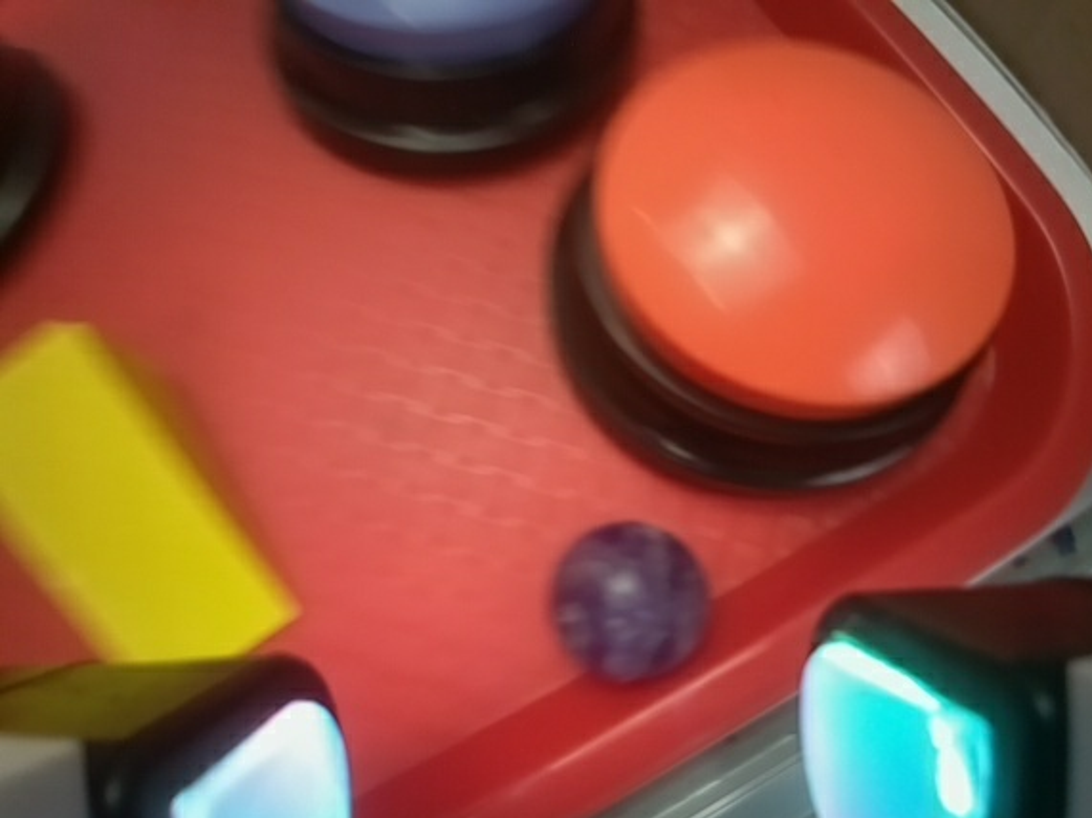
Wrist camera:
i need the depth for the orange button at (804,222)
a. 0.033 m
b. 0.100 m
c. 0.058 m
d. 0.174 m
b.
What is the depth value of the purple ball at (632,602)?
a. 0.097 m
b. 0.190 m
a.
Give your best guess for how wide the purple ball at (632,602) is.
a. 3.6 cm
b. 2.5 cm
b.
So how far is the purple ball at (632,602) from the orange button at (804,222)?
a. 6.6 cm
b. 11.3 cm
a.
